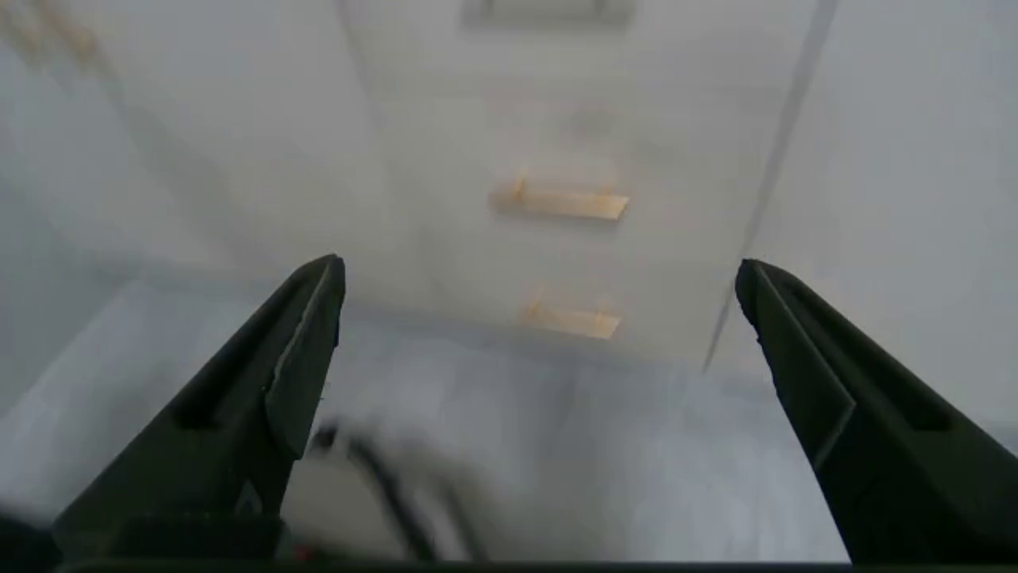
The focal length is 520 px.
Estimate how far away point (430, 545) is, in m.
0.73
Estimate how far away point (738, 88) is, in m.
0.45
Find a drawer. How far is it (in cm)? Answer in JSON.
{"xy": [691, 45], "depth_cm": 43.3}
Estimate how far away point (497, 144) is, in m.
0.58
